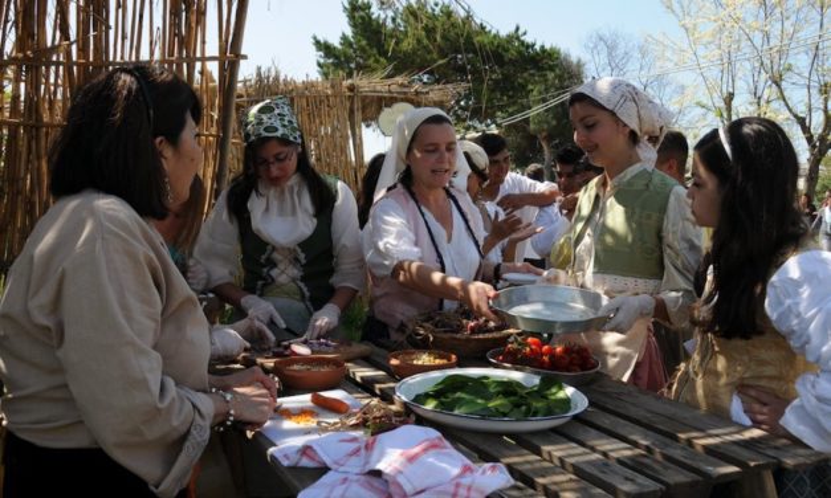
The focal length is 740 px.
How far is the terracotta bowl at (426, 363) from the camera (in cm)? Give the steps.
Endpoints: (389, 369), (454, 354)
True span ≈ 22.6 cm
Span in the image = √((454 − 389)² + (369 − 354)²) = 67 px
Depth = focal length × true span / span in the image = 740 × 22.6 / 67 = 249.6 cm
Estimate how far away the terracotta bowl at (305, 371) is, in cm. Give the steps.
Endpoints: (273, 372), (347, 372)
True span ≈ 24.0 cm
Span in the image = 347 − 273 = 74 px
Depth = focal length × true span / span in the image = 740 × 24.0 / 74 = 240.0 cm
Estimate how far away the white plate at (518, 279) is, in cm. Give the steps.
Endpoints: (501, 278), (539, 279)
True span ≈ 16.5 cm
Span in the image = √((539 − 501)² + (279 − 278)²) = 38 px
Depth = focal length × true span / span in the image = 740 × 16.5 / 38 = 321.3 cm
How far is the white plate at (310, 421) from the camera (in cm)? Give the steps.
Endpoints: (262, 427), (362, 405)
True span ≈ 28.9 cm
Span in the image = √((362 − 262)² + (427 − 405)²) = 102 px
Depth = focal length × true span / span in the image = 740 × 28.9 / 102 = 209.7 cm
